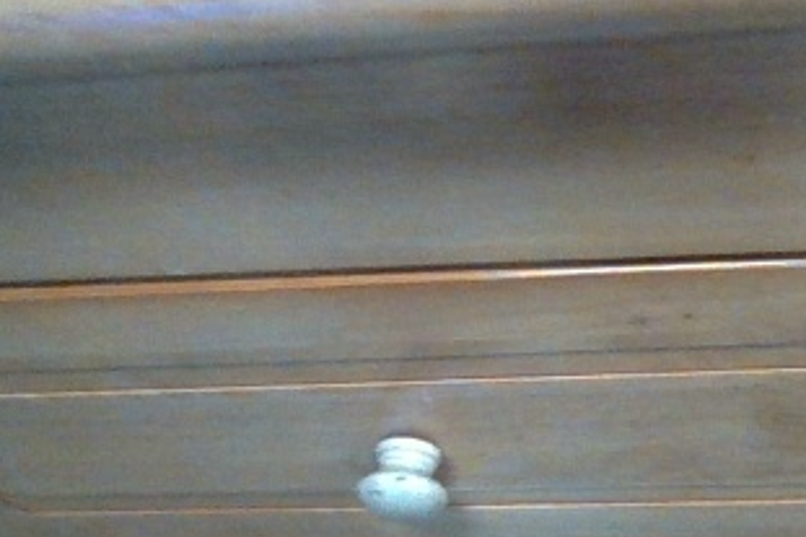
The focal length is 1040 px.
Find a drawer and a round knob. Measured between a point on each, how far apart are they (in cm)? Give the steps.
Drawer: at (799, 398), depth ≈ 26.1 cm
Round knob: at (400, 494), depth ≈ 27.3 cm
Difference in the image plane ≈ 10.6 cm
Depth difference = 27.3 - 26.1 = 1.2 cm
Straight-line distance = sqrt(difference in the image plane^2 + depth difference^2) = sqrt(10.6^2 + 1.2^2) = 10.7 cm
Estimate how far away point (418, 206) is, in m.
0.206
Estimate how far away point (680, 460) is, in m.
0.290
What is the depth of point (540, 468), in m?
0.297
